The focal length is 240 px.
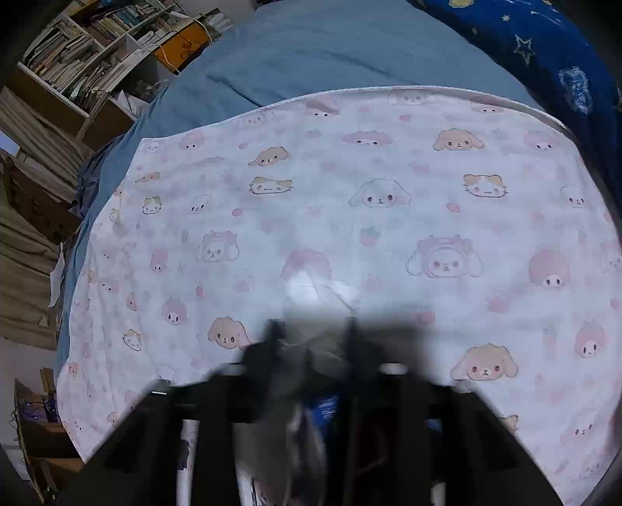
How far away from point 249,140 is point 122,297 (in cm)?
20.9

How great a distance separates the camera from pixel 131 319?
180 mm

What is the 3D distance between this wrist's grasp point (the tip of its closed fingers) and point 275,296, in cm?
2.9

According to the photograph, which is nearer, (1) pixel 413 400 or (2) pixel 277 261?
(1) pixel 413 400

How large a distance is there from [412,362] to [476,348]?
3.4cm

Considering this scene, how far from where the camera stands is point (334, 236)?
0.449 ft

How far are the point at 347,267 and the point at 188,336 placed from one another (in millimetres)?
119

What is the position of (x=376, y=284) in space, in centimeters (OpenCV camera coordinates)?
(3.4, 0.9, 12.1)

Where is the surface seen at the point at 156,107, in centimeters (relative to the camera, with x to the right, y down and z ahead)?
(-39.0, -40.1, 40.9)

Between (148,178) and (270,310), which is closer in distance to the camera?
(270,310)

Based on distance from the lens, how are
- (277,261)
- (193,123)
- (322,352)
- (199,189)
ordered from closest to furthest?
(322,352) → (277,261) → (199,189) → (193,123)

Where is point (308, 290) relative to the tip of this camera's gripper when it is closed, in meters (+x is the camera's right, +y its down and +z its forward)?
(-0.003, -0.023, 0.002)

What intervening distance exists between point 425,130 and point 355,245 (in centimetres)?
10.4

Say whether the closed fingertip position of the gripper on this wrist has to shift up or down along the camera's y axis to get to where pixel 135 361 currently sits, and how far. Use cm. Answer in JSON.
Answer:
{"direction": "down", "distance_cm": 5.1}

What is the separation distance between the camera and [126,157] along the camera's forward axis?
1.086 feet

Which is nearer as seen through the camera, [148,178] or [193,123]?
[148,178]

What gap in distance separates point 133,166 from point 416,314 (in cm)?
32.9

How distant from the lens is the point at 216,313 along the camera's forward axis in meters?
0.14

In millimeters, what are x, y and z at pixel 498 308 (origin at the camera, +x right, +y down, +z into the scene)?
(95, 21, 93)

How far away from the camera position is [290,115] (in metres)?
0.18

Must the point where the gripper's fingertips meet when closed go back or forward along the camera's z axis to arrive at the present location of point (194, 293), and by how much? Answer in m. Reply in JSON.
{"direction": "forward", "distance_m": 0.029}

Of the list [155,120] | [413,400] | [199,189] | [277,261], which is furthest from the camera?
[155,120]

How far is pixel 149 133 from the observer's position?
336mm

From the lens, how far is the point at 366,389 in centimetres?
7.7

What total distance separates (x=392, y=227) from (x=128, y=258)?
259 millimetres

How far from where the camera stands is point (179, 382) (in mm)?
141

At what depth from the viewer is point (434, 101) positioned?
5.58 inches
